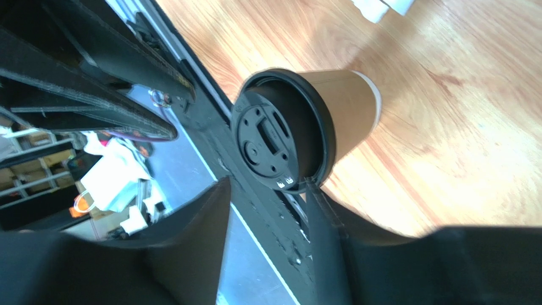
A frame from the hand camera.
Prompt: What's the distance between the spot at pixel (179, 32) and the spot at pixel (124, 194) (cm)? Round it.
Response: 105 cm.

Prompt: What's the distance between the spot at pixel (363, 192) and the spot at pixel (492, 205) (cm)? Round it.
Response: 10 cm.

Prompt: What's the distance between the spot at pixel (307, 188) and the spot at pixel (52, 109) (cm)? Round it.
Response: 14 cm.

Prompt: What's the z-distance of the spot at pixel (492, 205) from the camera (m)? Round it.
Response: 0.19 m.

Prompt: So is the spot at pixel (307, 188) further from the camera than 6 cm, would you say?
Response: Yes.

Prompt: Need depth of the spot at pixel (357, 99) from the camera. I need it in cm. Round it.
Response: 19 cm.

